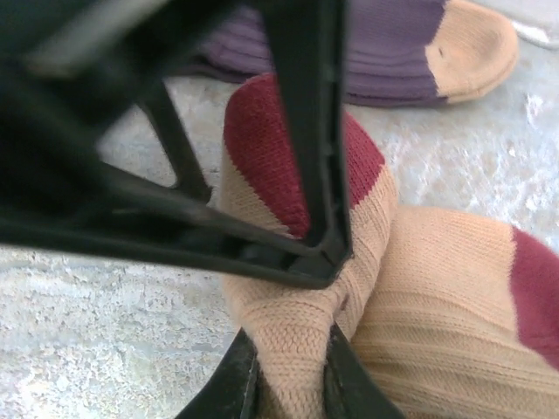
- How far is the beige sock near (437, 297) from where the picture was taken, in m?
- It's 0.107 m away.
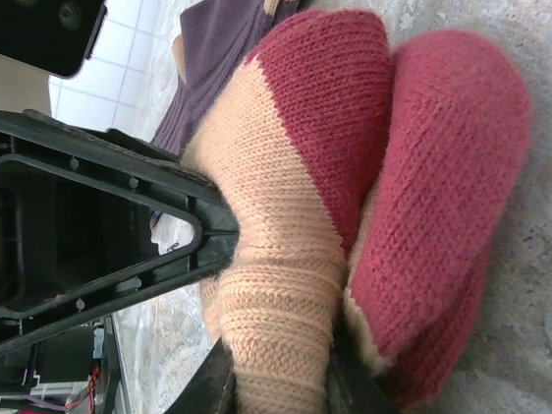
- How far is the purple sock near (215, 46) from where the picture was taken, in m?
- It's 0.224 m away.
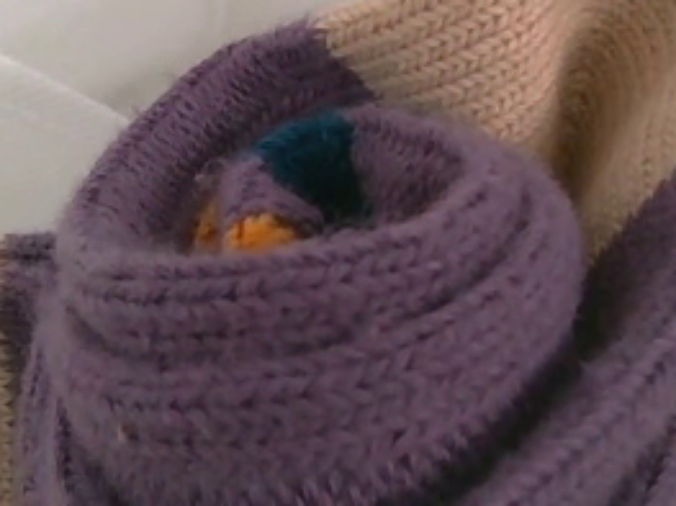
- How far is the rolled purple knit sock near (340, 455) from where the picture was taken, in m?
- It's 0.061 m away.
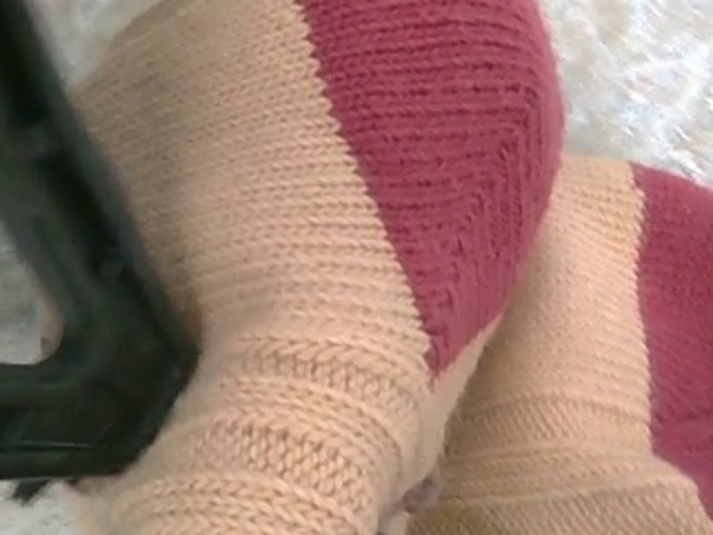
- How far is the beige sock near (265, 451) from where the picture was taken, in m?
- It's 0.072 m away.
